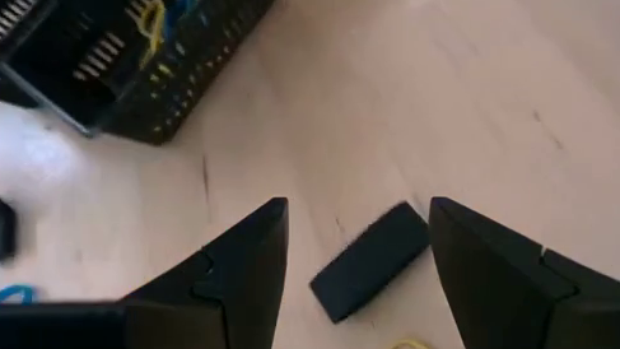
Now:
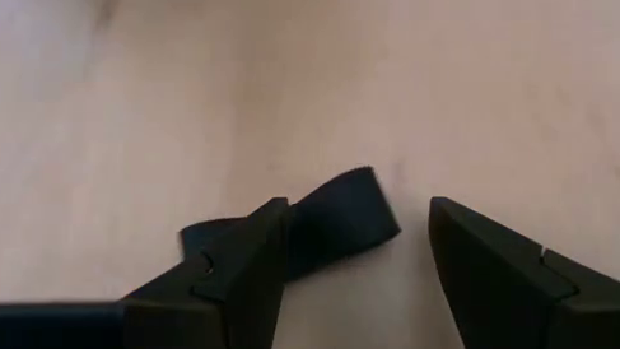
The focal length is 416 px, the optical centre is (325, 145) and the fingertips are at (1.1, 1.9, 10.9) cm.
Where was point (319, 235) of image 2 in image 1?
[372, 257]
